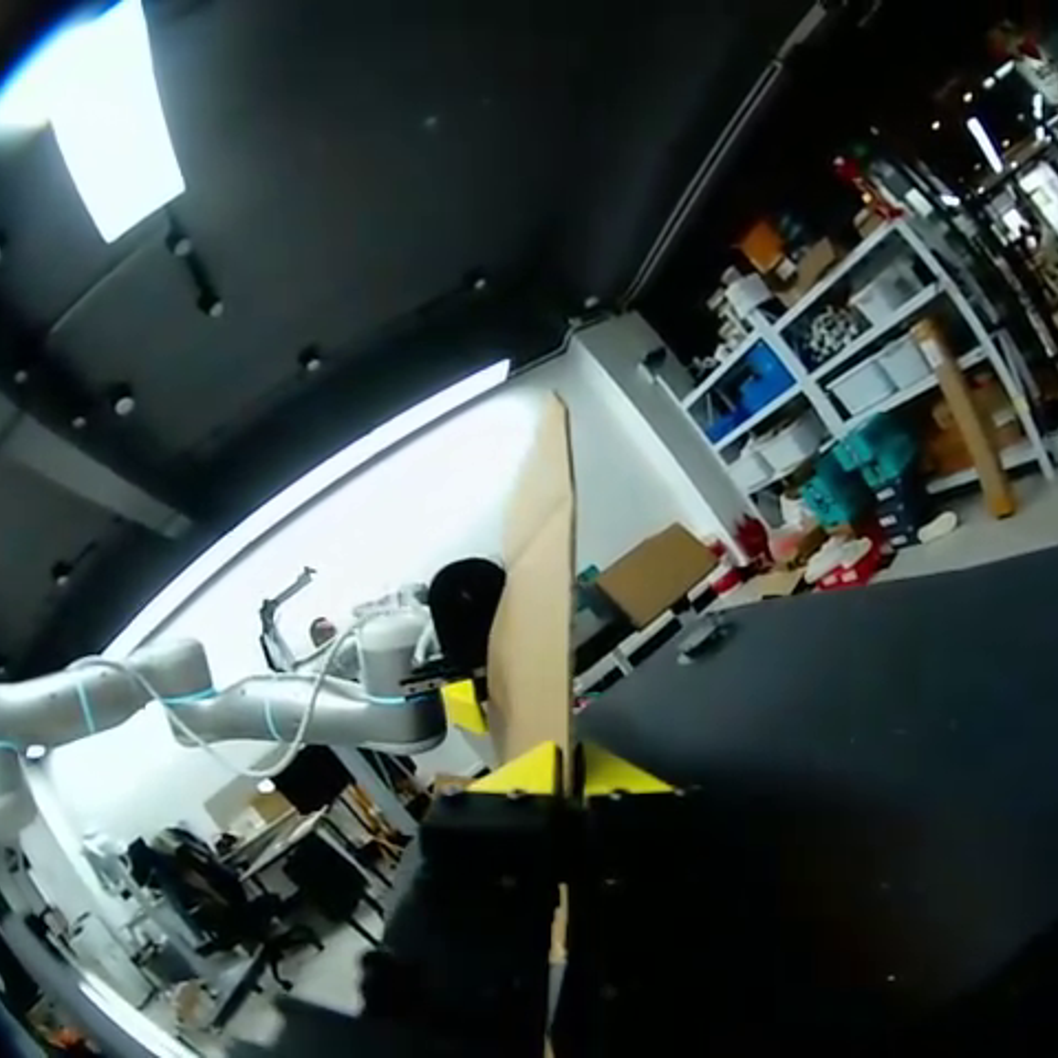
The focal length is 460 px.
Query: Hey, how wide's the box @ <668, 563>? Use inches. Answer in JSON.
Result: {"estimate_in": 8}
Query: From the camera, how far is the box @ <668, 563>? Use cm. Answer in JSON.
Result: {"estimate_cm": 142}
